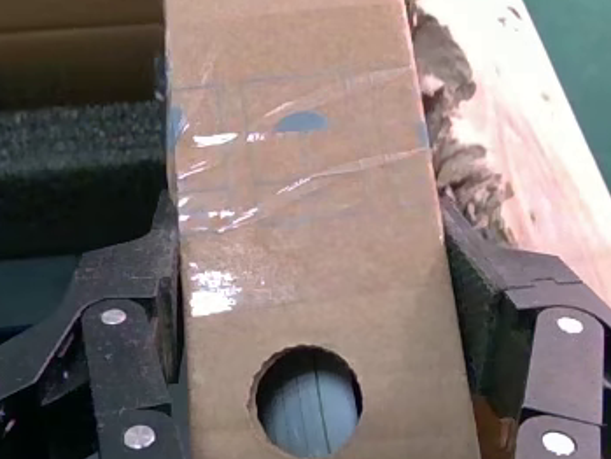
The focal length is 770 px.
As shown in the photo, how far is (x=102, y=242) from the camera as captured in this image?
1.414 feet

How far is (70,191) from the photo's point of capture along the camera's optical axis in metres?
0.386

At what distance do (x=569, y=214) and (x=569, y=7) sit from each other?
0.595 metres

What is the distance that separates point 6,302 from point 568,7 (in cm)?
152.7

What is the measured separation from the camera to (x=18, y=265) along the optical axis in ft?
1.398

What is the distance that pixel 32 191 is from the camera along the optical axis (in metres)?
0.380

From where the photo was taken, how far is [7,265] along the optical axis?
425 mm

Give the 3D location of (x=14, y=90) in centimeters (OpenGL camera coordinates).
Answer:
(-16.9, 8.1, -43.3)

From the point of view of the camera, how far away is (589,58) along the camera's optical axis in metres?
1.597

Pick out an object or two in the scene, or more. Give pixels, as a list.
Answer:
- small flat brown cardboard box (314, 253)

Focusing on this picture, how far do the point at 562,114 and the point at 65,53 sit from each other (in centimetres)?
111.8

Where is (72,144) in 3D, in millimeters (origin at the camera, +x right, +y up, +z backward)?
(-118, 43, -380)

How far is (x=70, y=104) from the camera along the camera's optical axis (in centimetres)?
45.0

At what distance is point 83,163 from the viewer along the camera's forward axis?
376mm
